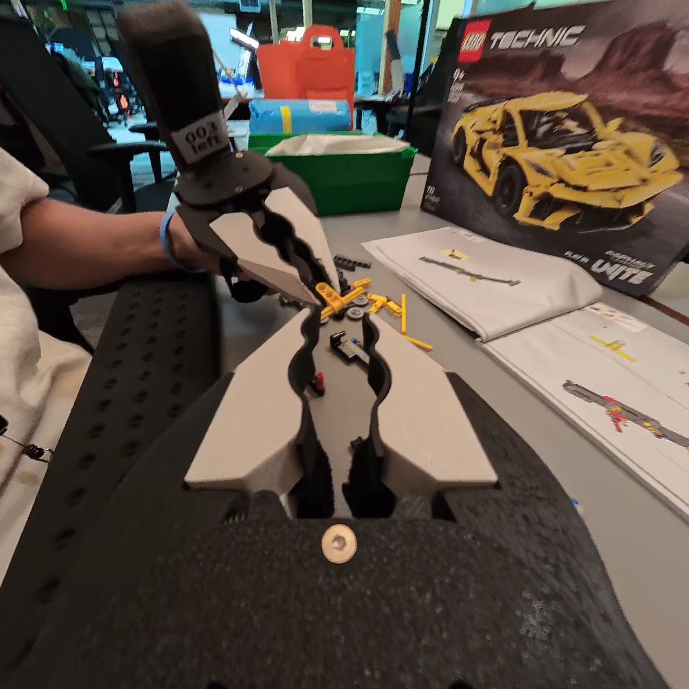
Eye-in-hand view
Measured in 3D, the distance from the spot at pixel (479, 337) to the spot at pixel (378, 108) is 161 cm.
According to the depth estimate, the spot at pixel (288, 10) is 481 cm from the camera.
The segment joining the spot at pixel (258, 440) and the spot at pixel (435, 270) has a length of 38 cm.
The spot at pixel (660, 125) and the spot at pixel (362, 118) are 508 cm apart.
